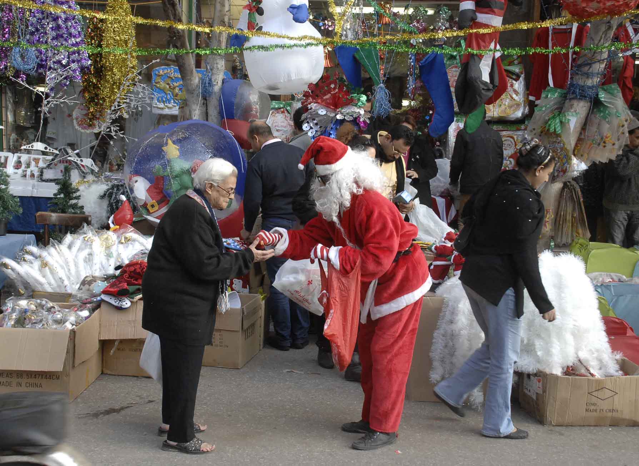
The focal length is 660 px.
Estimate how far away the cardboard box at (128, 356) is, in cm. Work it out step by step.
Opposite edges: (102, 373), (147, 373)
True size ≈ 31.9 cm
Size in the image = 147 - 102 = 45 px
Depth = focal length * true size / size in the image = 660 * 31.9 / 45 = 467.9 cm
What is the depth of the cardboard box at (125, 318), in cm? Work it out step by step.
Opposite edges: (99, 332), (146, 332)
True size ≈ 33.0 cm
Size in the image = 146 - 99 = 47 px
Depth = focal length * true size / size in the image = 660 * 33.0 / 47 = 463.4 cm
